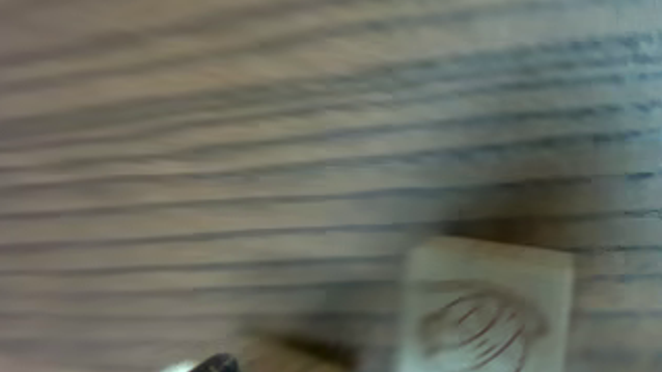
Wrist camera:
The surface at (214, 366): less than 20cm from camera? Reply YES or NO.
YES.
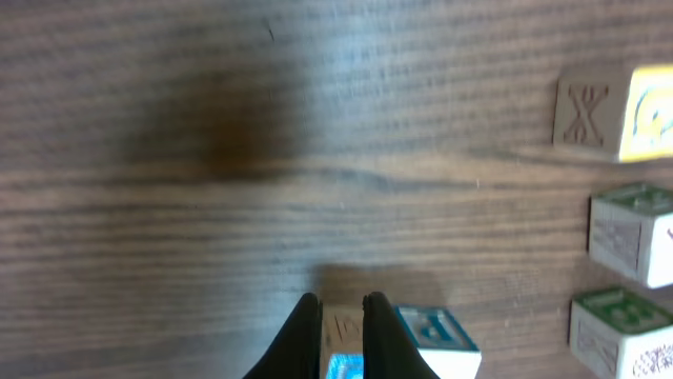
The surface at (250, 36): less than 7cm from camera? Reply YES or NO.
NO.
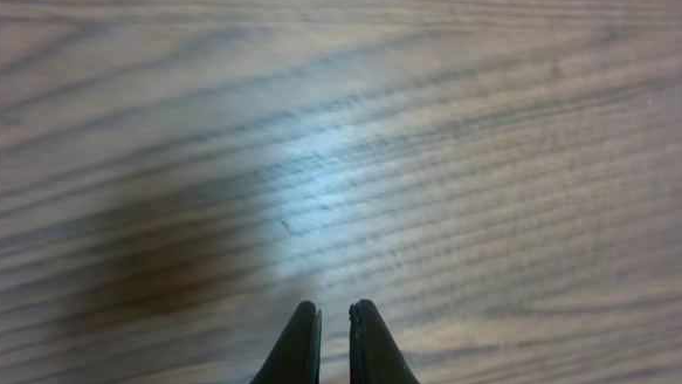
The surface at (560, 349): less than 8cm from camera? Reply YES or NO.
NO.
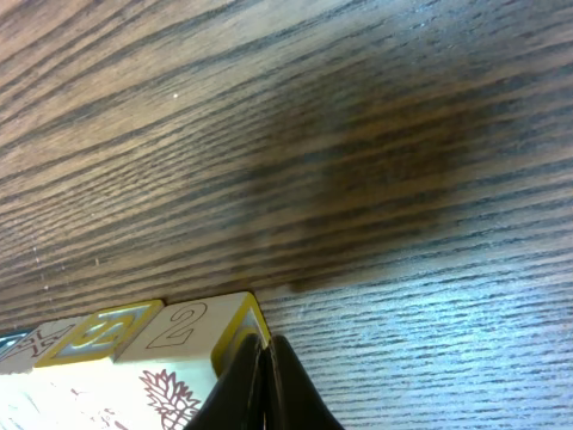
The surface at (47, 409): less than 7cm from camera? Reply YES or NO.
NO.
